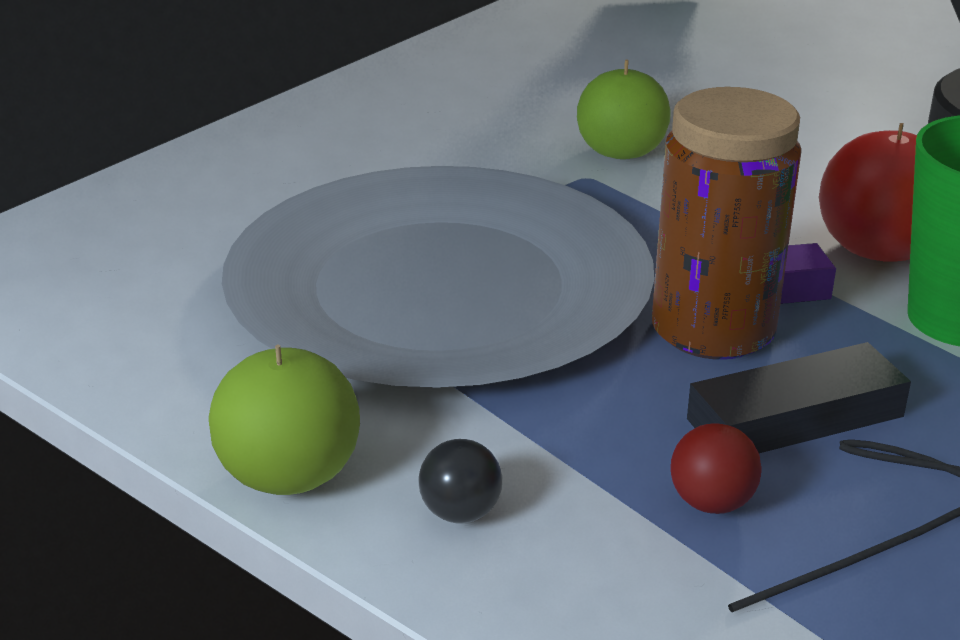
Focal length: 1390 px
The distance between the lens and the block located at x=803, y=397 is 711 millimetres.
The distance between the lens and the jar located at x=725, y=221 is 726 millimetres.
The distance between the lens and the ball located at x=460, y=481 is 640 millimetres.
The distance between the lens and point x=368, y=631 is 626 millimetres.
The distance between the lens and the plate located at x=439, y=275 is 849 millimetres.
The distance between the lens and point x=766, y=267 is 747 millimetres.
